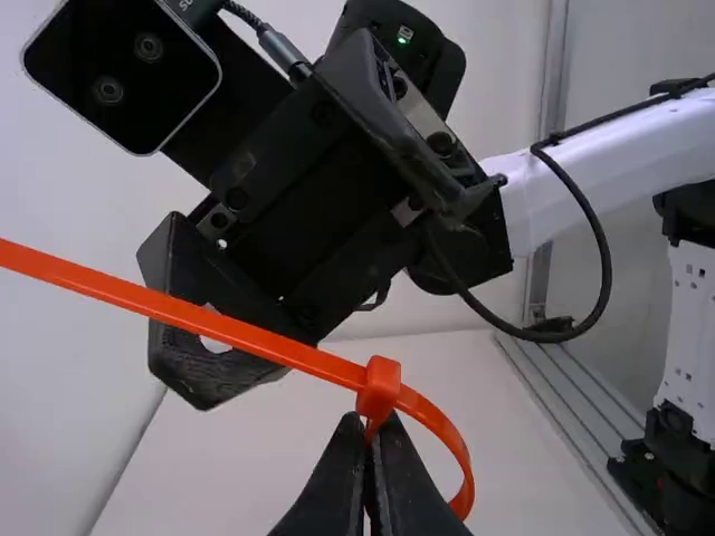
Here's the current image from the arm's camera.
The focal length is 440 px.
Estimate depth: the spot at pixel column 555, row 95.
Answer: About 82.5 cm
the depth at the spot at pixel column 283, row 410?
Answer: About 77.1 cm
In this picture, how far from the camera is the spot at pixel column 626, row 226?
Answer: About 92.3 cm
What's the camera's distance to the spot at pixel column 315, row 267?
Answer: About 16.0 cm
Can you tell me whether the spot at pixel column 408, row 202 or the spot at pixel column 512, row 169 is closer to the camera?
Answer: The spot at pixel column 408, row 202
